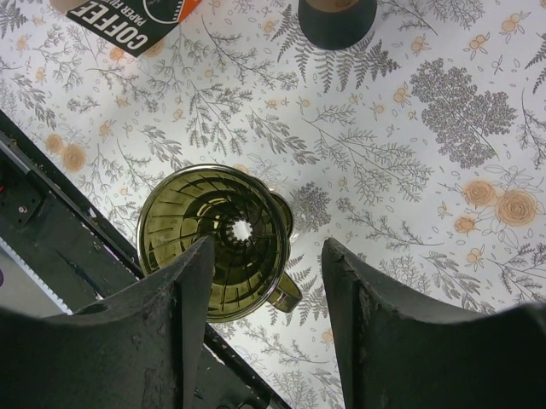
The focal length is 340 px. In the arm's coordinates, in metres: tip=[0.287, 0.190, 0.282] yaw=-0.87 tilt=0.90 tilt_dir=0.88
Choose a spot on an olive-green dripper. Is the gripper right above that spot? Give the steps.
Olive-green dripper: pixel (215, 200)
Going straight down, the gripper lands at: (288, 232)
Gap right in the image ~ -0.066 m
Gap up in the image ~ 0.021 m
Image right, in the arm's axes = (cos(yaw), sin(yaw)) = (cos(-0.87), sin(-0.87)) = (0.645, -0.764)
Image up, in the arm's axes = (-sin(yaw), cos(yaw)) = (0.764, 0.645)
Move = gap right * image right + gap up * image up = -0.066 * (0.645, -0.764) + 0.021 * (0.764, 0.645) = (-0.027, 0.064) m
New position = tip + move = (0.287, 0.190) + (-0.027, 0.064) = (0.260, 0.254) m
Length of the move = sqrt((-0.027)**2 + 0.064**2) = 0.069 m
Lined up (within 0.02 m)? 0.069 >= 0.02, so no
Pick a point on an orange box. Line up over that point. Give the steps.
Orange box: pixel (133, 25)
Going straight down, the gripper lands at: (288, 232)
Gap right in the image ~ -0.209 m
Gap up in the image ~ 0.233 m
Image right, in the arm's axes = (cos(yaw), sin(yaw)) = (cos(-0.87), sin(-0.87)) = (0.645, -0.764)
Image up, in the arm's axes = (-sin(yaw), cos(yaw)) = (0.764, 0.645)
Move = gap right * image right + gap up * image up = -0.209 * (0.645, -0.764) + 0.233 * (0.764, 0.645) = (0.043, 0.310) m
New position = tip + move = (0.287, 0.190) + (0.043, 0.310) = (0.330, 0.500) m
Length of the move = sqrt(0.043**2 + 0.310**2) = 0.313 m
Already lined up (within 0.02 m)? 0.313 >= 0.02, so no
